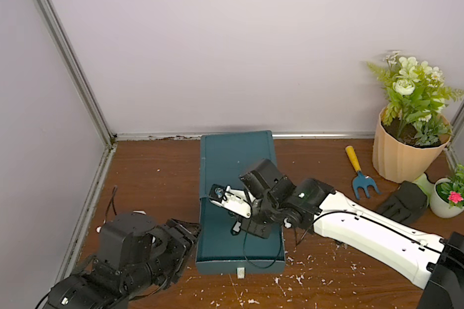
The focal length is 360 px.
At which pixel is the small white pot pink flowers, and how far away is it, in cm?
(450, 197), 93.0 cm
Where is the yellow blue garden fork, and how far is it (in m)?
(360, 181), 1.106 m
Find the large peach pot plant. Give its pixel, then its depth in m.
(413, 126), 1.031 m
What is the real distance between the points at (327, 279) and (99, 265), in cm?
59.8
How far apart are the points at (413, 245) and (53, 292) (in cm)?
48.0
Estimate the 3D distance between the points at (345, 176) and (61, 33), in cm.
89.7
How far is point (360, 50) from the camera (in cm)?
98.5
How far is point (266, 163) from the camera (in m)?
0.620
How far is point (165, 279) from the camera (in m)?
0.564
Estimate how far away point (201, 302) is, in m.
0.882
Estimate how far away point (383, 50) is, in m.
0.993
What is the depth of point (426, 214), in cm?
103.6
